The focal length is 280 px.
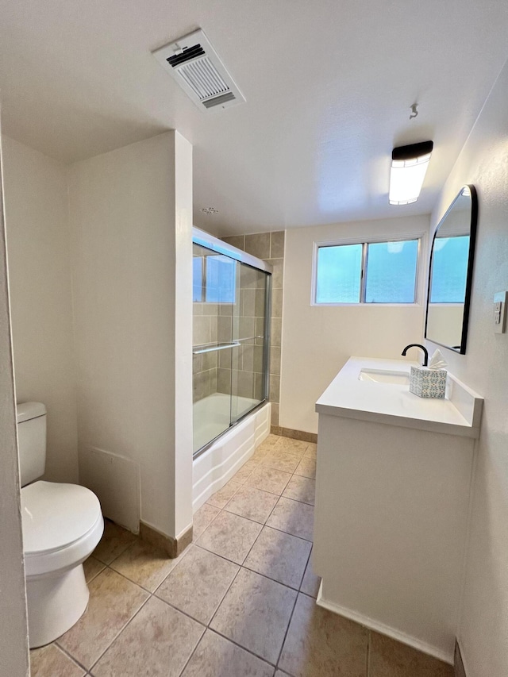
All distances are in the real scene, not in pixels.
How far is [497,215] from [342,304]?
5.64ft

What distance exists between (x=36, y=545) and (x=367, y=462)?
1361 mm

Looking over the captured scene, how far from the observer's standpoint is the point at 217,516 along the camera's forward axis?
6.06 feet

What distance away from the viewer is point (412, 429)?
1114 millimetres

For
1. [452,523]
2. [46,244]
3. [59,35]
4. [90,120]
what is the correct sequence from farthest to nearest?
[46,244] > [90,120] > [452,523] > [59,35]

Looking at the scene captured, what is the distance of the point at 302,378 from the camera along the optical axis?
114 inches

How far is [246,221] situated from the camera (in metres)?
2.64

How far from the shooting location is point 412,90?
109cm

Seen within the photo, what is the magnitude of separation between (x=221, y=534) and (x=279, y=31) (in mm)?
2321

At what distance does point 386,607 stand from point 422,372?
3.47ft

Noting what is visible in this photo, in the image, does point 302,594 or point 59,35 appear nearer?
point 59,35

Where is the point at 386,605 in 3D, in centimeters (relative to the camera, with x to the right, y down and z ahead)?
(57, 115, 121)

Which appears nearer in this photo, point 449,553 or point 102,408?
point 449,553

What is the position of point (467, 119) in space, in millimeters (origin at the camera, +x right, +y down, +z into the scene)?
(938, -964, 1229)

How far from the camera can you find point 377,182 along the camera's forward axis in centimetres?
182

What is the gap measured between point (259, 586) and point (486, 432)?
4.12 feet

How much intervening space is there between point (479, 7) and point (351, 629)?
226cm

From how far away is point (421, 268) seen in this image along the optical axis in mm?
2424

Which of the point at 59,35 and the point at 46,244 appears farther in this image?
the point at 46,244

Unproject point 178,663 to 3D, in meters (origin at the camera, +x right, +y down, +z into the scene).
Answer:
(-0.29, 1.24, 1.07)

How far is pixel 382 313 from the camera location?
253 centimetres

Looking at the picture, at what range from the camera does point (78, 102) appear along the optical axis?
120 cm

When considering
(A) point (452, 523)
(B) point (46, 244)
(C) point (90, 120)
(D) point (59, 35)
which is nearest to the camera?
(D) point (59, 35)
